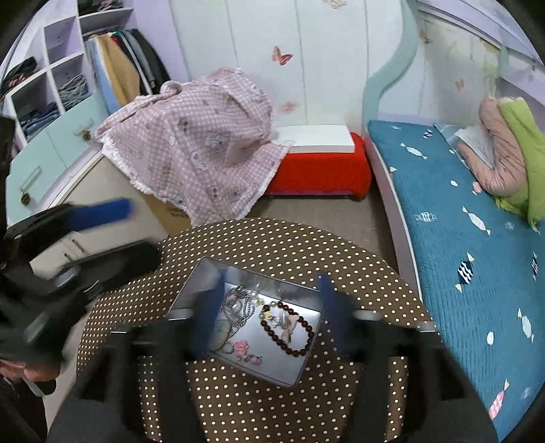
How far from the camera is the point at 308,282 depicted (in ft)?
0.846

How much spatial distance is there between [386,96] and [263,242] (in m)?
1.287

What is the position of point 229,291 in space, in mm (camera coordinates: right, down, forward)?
(-55, 90, 258)

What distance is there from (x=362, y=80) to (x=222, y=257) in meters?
1.291

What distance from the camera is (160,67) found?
89.1 centimetres

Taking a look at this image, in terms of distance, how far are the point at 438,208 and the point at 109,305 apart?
101.7 centimetres

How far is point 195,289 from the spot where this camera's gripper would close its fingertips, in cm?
12.2

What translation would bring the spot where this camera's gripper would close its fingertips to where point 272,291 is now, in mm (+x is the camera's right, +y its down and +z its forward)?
(-1, 41, 97)

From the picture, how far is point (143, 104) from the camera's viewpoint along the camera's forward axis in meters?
0.758

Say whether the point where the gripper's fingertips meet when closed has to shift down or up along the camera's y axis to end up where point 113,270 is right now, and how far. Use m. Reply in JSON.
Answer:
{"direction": "up", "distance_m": 0.017}

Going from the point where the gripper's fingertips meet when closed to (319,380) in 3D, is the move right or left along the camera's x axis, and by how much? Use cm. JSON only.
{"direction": "right", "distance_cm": 5.0}

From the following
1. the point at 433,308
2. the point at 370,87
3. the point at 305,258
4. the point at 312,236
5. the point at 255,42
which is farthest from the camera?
the point at 370,87

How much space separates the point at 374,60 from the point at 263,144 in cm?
87.8

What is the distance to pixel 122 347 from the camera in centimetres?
5.6

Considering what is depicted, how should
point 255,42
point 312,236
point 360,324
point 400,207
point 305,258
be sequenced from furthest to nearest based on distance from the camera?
point 255,42
point 400,207
point 312,236
point 305,258
point 360,324

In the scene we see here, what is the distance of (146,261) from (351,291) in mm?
232

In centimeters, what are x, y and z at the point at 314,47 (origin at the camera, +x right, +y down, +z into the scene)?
(24.4, -100.6, 88.1)

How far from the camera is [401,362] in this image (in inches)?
6.44

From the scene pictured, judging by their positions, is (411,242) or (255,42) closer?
(411,242)

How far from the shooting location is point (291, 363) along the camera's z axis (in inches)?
7.52

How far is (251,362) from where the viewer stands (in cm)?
19.6

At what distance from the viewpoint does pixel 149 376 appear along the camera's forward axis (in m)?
0.184

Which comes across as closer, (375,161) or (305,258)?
(305,258)

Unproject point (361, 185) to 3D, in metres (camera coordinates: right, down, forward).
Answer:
(0.539, -0.219, 1.170)

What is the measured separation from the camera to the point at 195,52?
0.943 metres

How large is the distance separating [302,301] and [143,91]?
1290mm

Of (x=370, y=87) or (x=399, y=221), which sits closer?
(x=399, y=221)
